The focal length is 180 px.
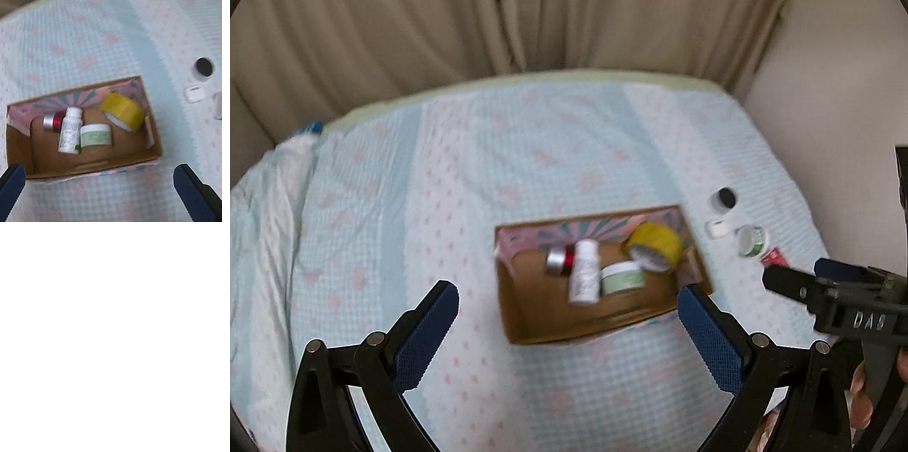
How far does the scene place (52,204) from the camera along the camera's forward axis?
37.4 centimetres

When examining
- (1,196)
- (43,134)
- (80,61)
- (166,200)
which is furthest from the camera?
(80,61)

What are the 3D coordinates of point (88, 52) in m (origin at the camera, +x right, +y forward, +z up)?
(-0.062, 0.488, 0.169)

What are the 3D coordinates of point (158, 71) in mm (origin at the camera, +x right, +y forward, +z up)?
(128, 452, 106)

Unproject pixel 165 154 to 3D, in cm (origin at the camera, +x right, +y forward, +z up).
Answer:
(12.8, 39.1, -10.0)

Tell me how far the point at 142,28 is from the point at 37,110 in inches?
15.25

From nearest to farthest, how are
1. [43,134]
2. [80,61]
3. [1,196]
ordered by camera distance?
[1,196] < [43,134] < [80,61]

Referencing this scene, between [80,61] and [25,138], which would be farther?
[80,61]

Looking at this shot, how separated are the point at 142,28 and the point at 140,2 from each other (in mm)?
131

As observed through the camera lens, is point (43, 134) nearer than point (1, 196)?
No

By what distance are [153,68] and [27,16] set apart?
523mm

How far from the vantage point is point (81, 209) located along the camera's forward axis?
0.366 m

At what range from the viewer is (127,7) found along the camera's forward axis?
20.72 inches

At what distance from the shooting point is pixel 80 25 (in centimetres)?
52.2

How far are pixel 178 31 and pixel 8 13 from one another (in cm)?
73.2

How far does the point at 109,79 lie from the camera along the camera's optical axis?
0.458 m

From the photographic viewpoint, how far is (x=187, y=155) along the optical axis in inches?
15.10

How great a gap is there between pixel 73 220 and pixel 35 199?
0.362 ft

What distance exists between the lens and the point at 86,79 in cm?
46.3

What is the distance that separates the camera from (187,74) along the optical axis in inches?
17.40

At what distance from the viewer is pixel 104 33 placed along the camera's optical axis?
0.503 meters

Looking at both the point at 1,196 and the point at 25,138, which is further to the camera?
the point at 25,138

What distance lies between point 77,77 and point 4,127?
0.258m
